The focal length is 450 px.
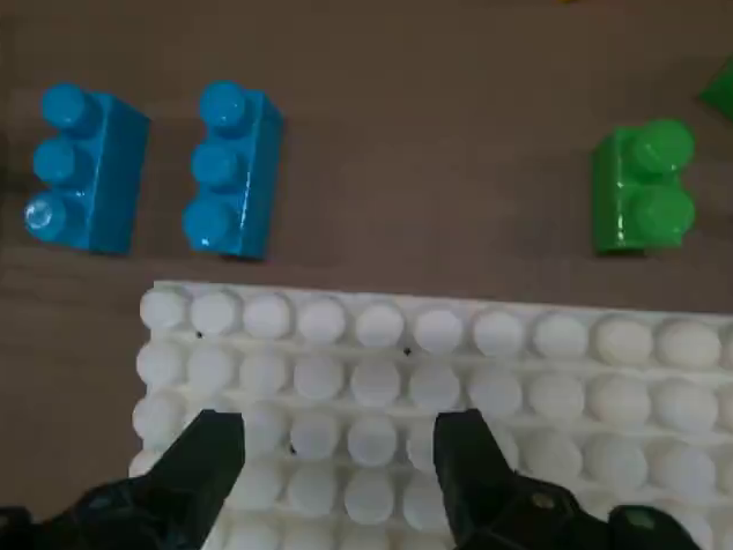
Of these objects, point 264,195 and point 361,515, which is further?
point 264,195

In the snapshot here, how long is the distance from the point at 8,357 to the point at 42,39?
224 mm

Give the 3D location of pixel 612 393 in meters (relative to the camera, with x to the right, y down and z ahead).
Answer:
(0.125, 0.060, 0.224)

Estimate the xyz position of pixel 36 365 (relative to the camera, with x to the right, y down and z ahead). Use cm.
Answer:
(-22.6, 6.2, 30.5)

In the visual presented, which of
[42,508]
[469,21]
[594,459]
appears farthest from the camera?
[42,508]

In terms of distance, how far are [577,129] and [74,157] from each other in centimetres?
29.3

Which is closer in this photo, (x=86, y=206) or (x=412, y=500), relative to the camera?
(x=412, y=500)

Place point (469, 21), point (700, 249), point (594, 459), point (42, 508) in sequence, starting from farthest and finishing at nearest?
1. point (42, 508)
2. point (469, 21)
3. point (700, 249)
4. point (594, 459)

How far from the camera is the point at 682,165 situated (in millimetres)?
211

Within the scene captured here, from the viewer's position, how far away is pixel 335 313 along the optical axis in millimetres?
244

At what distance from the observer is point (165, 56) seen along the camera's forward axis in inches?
11.94

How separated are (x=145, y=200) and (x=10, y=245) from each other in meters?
0.105

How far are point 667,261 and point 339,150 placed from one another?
0.682ft

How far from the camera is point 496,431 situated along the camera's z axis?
9.14 inches

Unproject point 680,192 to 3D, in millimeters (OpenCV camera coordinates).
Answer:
(148, -39, 209)

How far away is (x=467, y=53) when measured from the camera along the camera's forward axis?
278 mm

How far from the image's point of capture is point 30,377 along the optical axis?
305 mm

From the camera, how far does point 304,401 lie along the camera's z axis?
25.3 centimetres

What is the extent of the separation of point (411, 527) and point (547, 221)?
19.2cm

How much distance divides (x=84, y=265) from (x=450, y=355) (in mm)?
250

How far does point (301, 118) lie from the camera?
11.40 inches

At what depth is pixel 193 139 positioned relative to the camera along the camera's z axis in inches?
11.74
